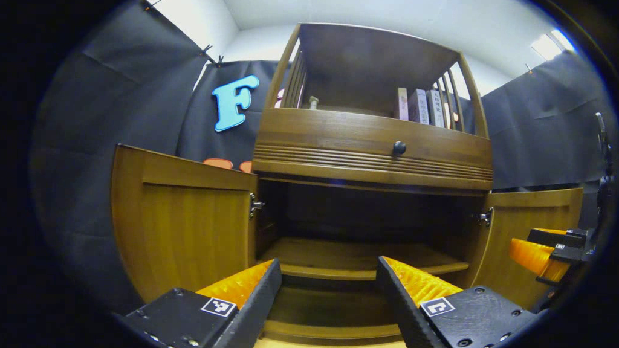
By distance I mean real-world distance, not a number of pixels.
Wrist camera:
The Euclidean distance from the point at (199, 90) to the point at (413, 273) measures 1119 mm.
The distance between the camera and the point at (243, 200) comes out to 306 mm.
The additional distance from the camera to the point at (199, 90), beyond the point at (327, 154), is 475 mm.
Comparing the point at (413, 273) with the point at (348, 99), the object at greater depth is the point at (348, 99).
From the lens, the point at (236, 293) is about 83 mm away.
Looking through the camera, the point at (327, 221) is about 673 mm away.
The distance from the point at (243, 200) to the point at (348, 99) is 685 mm.
